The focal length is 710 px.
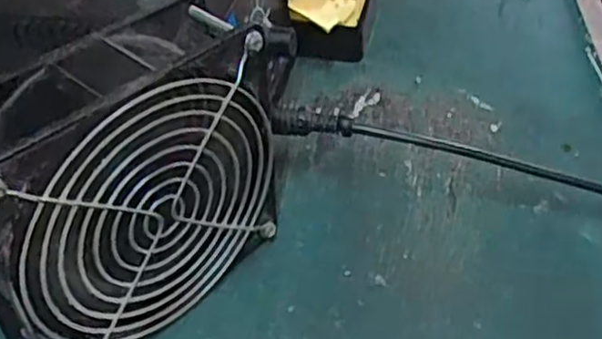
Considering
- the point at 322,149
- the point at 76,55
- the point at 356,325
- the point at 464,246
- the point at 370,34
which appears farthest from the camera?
the point at 370,34

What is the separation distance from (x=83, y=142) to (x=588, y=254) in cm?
24.0

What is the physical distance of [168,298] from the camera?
0.299m

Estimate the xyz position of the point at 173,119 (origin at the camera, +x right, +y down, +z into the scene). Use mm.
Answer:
(-45, -18, 254)

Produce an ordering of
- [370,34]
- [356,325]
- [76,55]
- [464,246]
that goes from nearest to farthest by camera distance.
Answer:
[76,55] < [356,325] < [464,246] < [370,34]

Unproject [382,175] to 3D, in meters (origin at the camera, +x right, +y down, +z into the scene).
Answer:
(0.044, 0.003, 0.376)

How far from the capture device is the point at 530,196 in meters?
0.362

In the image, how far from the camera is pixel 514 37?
472mm

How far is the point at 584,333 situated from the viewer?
305mm

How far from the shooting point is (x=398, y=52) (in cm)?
46.1

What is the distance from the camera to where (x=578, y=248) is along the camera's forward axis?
33.9 cm

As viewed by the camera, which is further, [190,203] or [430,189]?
[430,189]

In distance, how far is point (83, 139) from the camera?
0.232m

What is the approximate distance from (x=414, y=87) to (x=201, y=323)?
0.202 meters

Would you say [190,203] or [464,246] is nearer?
[190,203]

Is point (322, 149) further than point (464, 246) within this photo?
Yes

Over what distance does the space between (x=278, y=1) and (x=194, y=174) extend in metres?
0.169

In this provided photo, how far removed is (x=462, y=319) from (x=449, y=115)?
14.2cm

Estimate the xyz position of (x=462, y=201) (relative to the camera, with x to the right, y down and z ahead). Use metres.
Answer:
(0.083, 0.017, 0.359)

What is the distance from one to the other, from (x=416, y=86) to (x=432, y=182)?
0.283 ft

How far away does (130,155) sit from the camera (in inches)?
9.85

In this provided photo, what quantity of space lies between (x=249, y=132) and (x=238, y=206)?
1.44 inches

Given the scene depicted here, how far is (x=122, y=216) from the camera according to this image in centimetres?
25.9
